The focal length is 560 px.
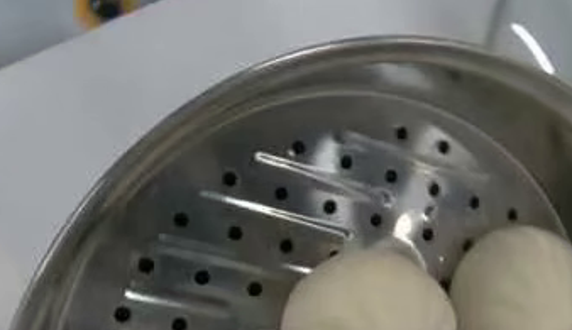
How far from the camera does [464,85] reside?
0.835 feet

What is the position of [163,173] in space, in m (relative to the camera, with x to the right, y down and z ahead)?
(-0.052, 0.004, 0.251)

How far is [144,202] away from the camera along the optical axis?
0.249 metres

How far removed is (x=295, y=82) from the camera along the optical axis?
0.829 feet

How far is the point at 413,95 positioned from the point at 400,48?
0.072 metres

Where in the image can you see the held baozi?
(368, 320)

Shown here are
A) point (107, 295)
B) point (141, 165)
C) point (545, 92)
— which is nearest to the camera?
point (141, 165)

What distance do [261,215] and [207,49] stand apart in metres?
0.193

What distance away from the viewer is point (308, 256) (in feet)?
0.867

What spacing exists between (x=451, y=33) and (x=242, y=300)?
0.999ft

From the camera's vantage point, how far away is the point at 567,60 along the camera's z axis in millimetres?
476

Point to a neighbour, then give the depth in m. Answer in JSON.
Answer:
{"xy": [525, 298], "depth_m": 0.241}

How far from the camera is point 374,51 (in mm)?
204

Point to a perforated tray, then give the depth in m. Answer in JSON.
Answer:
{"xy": [209, 273], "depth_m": 0.256}

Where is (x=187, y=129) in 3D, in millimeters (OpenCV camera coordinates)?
(-32, -11, 191)

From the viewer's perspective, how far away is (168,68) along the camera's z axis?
1.348 feet

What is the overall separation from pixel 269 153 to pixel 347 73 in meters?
0.051

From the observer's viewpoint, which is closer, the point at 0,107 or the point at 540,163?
the point at 540,163

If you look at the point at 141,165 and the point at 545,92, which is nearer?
the point at 141,165

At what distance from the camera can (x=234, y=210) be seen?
25.9cm
